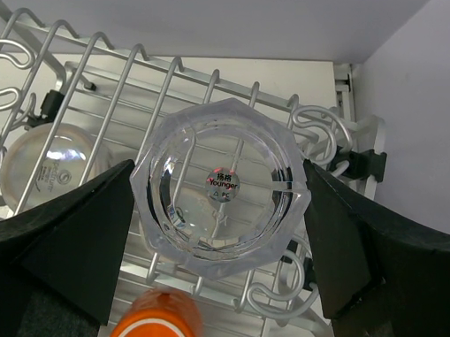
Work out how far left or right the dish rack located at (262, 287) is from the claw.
2.4 cm to the right
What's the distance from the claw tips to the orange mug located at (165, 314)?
21.8 cm
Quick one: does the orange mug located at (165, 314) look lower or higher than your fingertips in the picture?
lower
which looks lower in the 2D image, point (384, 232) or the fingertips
point (384, 232)
